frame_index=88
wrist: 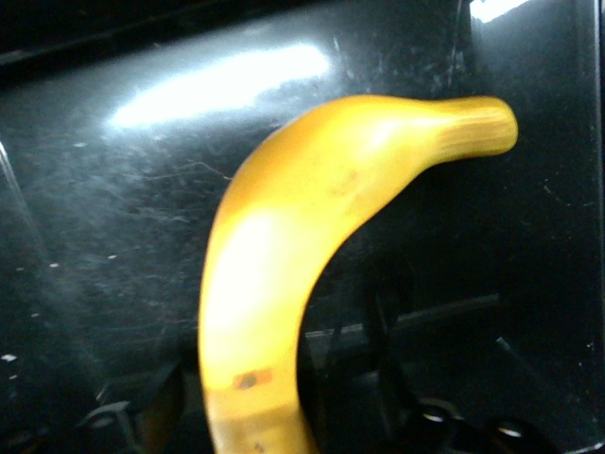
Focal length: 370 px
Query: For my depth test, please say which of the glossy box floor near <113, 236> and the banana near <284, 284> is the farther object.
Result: The glossy box floor.
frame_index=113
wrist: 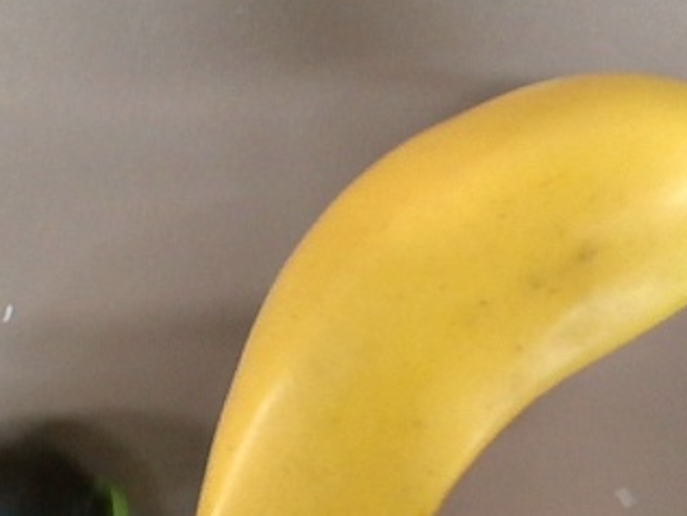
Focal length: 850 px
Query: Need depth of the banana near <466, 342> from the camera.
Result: 11.0 cm.
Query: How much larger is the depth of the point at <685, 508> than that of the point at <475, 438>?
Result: 14.3 cm.
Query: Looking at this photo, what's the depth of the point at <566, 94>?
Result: 12.2 cm.
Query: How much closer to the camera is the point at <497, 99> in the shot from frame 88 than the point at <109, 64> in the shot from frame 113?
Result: 9.2 cm.
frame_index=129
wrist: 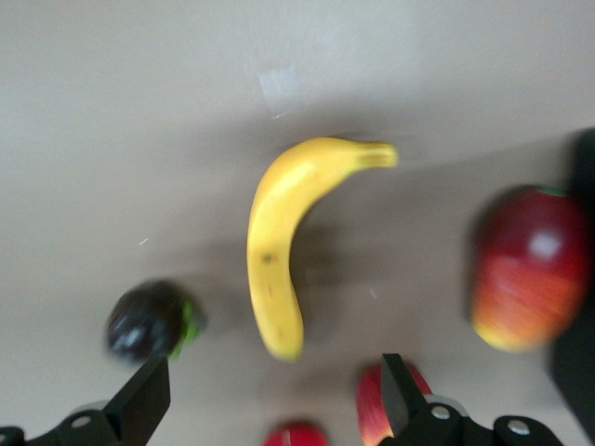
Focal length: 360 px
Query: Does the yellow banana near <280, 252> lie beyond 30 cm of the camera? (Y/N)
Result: N.
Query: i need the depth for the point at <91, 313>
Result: 32.8 cm.
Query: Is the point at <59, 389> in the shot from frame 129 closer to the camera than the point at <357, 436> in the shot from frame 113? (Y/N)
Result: N.
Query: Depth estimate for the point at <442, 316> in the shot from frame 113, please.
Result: 10.9 cm.
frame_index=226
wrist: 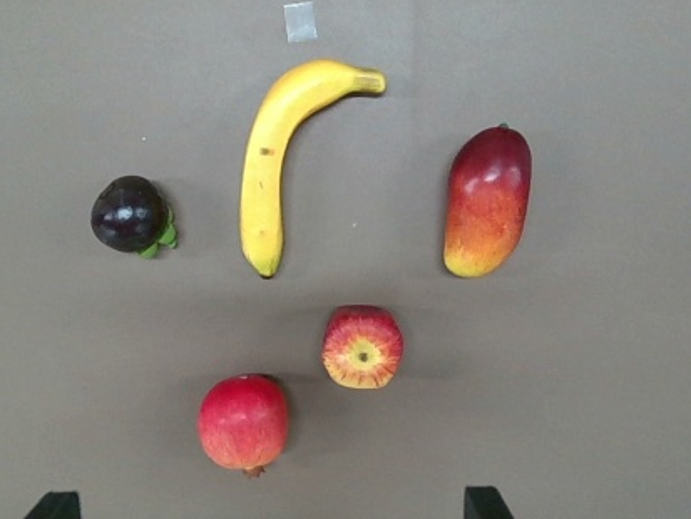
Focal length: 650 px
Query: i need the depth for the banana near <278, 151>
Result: 51.1 cm.
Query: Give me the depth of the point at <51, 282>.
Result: 56.7 cm.
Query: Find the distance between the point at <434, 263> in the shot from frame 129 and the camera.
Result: 28.6 cm.
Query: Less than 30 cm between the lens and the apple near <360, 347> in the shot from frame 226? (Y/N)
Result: N.
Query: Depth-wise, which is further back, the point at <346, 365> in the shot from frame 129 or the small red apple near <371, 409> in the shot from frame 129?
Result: The point at <346, 365> in the shot from frame 129.
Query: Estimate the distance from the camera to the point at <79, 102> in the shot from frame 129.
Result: 25.6 cm.
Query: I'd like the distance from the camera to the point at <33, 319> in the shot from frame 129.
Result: 33.5 cm.
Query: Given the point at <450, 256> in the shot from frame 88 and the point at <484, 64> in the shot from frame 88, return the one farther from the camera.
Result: The point at <450, 256> in the shot from frame 88.
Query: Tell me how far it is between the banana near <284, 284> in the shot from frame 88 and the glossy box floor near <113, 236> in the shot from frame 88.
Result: 7.6 cm.
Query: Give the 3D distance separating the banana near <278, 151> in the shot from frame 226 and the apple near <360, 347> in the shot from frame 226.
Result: 16.8 cm.
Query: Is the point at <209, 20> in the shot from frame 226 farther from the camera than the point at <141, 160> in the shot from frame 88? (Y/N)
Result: Y.
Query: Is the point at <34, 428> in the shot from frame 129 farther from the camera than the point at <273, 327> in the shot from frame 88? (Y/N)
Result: Y.
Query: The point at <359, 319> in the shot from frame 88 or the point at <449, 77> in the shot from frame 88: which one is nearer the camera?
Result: The point at <449, 77> in the shot from frame 88.
